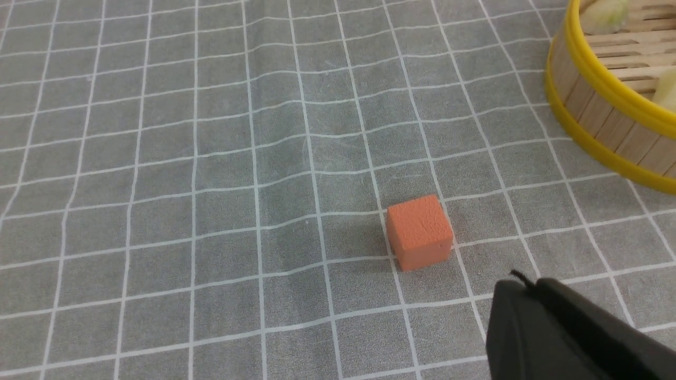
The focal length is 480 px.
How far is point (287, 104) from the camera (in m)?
0.419
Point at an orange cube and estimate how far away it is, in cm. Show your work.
Location: (419, 226)
Edge pixels: (410, 200), (429, 264)
Span in the image = √((429 - 410)² + (264 - 200)²) = 67 px
True span ≈ 4.7 cm
Distance from the camera = focal length · true span / span in the image = 480 · 4.7 / 67 = 33.7 cm
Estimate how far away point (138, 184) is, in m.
0.386
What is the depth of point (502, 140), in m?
0.389
